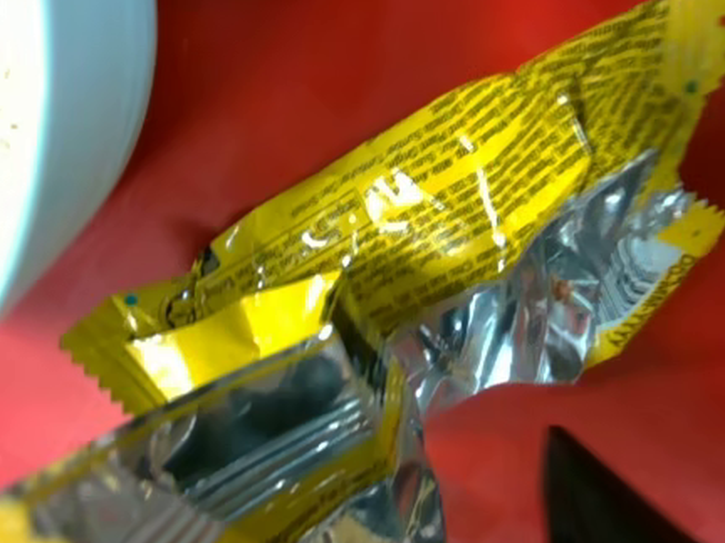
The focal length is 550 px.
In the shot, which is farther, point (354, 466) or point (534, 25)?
point (534, 25)

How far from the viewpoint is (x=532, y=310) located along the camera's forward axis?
81 millimetres

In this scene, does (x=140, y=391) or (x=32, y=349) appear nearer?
(x=140, y=391)

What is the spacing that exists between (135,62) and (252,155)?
2.6 cm

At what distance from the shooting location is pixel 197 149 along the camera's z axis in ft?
0.322

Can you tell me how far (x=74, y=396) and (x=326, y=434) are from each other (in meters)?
0.079

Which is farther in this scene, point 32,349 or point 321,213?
point 32,349

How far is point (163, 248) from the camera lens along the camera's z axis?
0.345 feet

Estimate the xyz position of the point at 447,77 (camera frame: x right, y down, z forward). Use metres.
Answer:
(0.014, -0.032, 0.089)

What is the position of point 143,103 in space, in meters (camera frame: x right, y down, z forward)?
(-0.032, -0.025, 0.084)

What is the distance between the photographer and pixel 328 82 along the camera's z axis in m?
0.092

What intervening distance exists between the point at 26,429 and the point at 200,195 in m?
0.067

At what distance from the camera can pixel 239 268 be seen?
97mm

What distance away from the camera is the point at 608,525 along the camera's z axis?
5.9 cm

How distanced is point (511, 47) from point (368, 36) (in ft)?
0.077

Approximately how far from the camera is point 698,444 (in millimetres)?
109

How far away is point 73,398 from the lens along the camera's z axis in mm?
118

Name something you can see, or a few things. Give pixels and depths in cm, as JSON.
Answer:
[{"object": "crinkled yellow-and-silver foil wrapper", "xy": [447, 245], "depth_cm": 8.3}]
